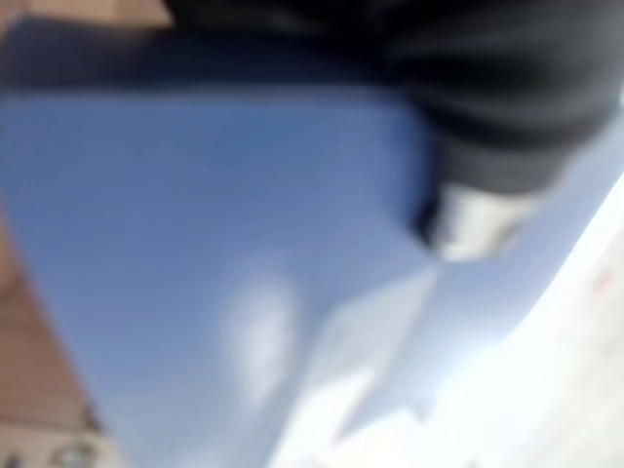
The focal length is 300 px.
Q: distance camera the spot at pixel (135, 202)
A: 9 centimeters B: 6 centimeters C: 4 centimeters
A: B
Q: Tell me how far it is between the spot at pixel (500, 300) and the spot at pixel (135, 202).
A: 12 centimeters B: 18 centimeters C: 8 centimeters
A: A
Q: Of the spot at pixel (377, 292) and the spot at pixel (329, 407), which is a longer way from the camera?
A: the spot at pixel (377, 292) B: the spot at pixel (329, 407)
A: B
